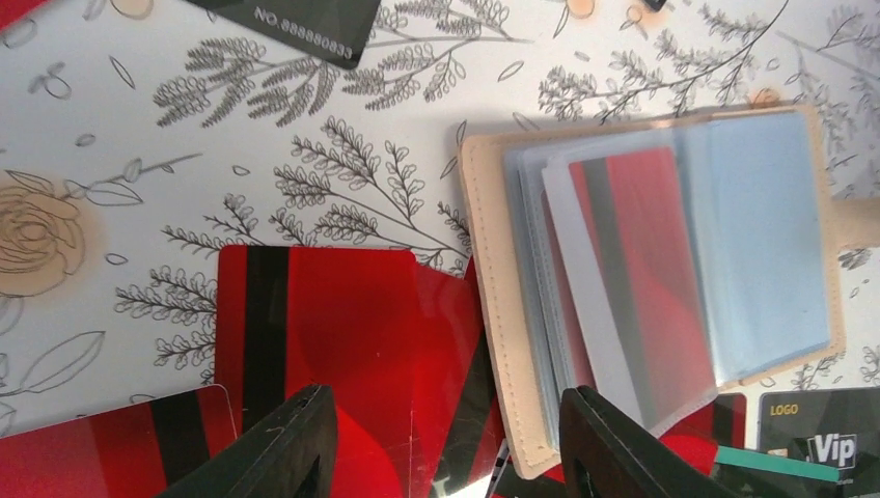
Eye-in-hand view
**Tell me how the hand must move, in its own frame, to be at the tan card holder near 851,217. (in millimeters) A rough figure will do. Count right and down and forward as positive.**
(173, -2, 110)

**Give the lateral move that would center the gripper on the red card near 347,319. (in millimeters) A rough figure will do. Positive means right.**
-29

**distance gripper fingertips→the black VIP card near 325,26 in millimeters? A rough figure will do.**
108

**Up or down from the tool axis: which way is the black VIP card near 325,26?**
up

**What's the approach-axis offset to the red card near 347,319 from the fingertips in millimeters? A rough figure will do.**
36

